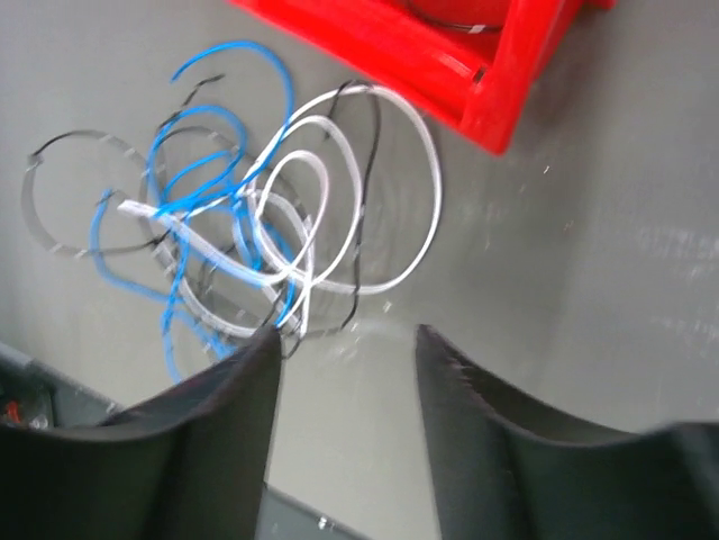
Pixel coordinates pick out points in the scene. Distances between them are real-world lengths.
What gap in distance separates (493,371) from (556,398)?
2.5cm

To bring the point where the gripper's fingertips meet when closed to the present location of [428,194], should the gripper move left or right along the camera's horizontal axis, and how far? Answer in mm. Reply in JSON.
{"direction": "right", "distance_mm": 32}

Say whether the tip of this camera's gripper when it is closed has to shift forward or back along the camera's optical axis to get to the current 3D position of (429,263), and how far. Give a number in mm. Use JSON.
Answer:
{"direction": "forward", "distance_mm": 37}

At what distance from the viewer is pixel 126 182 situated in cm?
27.8

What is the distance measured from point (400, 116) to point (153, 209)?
0.163m

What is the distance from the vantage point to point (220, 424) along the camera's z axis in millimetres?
77

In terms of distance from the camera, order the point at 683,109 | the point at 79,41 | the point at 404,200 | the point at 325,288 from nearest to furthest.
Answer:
1. the point at 683,109
2. the point at 404,200
3. the point at 325,288
4. the point at 79,41

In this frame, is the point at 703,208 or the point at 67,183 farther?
the point at 67,183

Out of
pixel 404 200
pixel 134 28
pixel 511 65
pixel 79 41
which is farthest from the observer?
pixel 79 41

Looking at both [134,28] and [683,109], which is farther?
[134,28]

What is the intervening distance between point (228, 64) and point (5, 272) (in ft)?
1.069

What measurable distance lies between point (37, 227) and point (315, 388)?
0.909 ft

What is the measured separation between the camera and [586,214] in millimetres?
153

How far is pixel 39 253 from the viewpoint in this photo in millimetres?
354

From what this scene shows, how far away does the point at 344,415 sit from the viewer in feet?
0.741

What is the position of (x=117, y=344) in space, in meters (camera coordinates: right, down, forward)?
(-0.178, 0.052, 0.322)

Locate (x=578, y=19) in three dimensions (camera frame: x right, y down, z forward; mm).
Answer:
(72, -83, 143)

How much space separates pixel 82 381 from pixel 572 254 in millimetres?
380

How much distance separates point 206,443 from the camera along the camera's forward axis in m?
0.070

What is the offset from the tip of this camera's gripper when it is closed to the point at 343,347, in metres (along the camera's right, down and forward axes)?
(-0.004, 0.016, 0.069)

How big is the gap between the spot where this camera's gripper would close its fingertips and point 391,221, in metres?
0.063

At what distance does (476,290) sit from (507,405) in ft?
0.327

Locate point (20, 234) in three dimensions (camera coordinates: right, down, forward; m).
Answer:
(-0.283, -0.033, 0.364)

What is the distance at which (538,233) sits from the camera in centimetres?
16.2

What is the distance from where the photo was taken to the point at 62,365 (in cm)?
37.3

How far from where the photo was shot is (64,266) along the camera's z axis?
33.8 cm

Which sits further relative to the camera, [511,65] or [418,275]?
[418,275]
